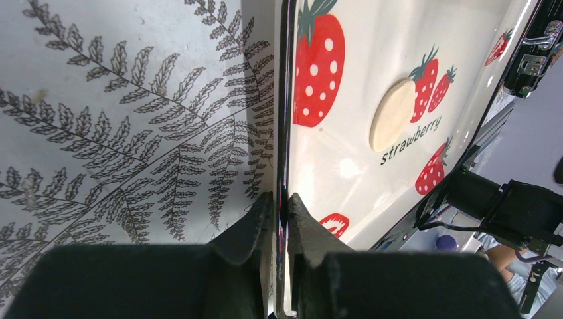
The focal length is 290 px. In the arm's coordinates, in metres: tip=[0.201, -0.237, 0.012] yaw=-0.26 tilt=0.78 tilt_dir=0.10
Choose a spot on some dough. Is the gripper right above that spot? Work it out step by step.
Dough: pixel (394, 113)
Where the gripper would land: (273, 194)
Gap right in the image ≈ 0.106 m
Gap up in the image ≈ 0.015 m
Image right, in the arm's axes = (cos(yaw), sin(yaw)) = (cos(-0.26), sin(-0.26)) = (0.966, -0.257)
Image up, in the arm's axes = (-sin(yaw), cos(yaw)) = (0.257, 0.966)
Move = gap right * image right + gap up * image up = 0.106 * (0.966, -0.257) + 0.015 * (0.257, 0.966) = (0.106, -0.013) m
Goal = tip + move = (0.201, -0.237) + (0.106, -0.013) = (0.307, -0.250) m
Length of the move = sqrt(0.106^2 + (-0.013)^2) = 0.107 m
Lined up (within 0.02 m)? 0.107 >= 0.02, so no
